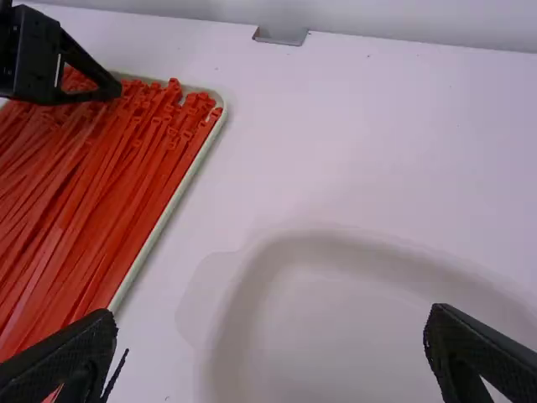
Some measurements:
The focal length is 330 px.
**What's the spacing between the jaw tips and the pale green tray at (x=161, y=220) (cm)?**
Roughly 20.1 centimeters.

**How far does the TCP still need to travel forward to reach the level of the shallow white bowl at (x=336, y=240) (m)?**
Roughly 0.119 meters.

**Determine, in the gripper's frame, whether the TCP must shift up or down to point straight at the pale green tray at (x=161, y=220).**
Down.

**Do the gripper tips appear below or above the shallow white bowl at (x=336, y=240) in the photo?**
Below.

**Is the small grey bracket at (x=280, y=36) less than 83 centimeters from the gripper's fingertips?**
Yep.

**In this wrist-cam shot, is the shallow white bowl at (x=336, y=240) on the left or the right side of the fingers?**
Right.

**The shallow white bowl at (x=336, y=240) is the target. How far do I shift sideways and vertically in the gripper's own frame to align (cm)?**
Right by 4.3 centimeters, down by 4.5 centimeters.

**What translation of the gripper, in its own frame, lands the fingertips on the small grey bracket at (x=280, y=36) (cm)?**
Right by 1.1 centimeters, up by 8.4 centimeters, forward by 38.3 centimeters.

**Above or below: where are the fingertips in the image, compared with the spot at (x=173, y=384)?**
Above.

